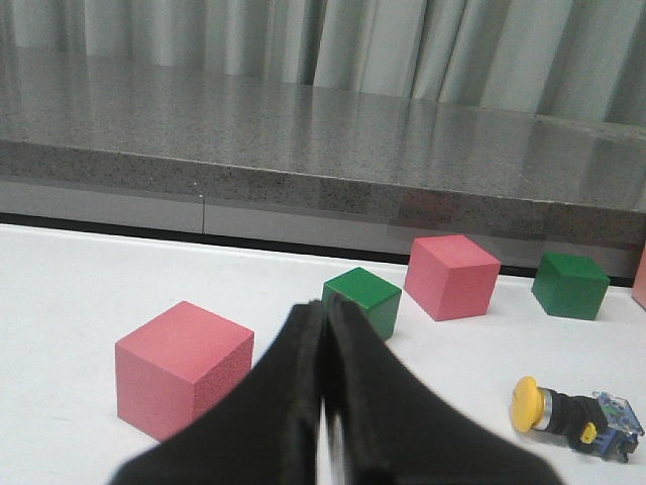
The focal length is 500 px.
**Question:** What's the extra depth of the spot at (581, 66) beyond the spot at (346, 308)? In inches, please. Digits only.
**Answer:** 41.5

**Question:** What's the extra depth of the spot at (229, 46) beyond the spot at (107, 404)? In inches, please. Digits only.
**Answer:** 28.9

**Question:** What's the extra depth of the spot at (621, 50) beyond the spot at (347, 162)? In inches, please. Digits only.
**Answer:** 21.1

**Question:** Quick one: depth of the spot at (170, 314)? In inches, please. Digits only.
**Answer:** 13.1

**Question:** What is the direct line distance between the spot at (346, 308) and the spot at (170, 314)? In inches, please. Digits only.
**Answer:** 10.0

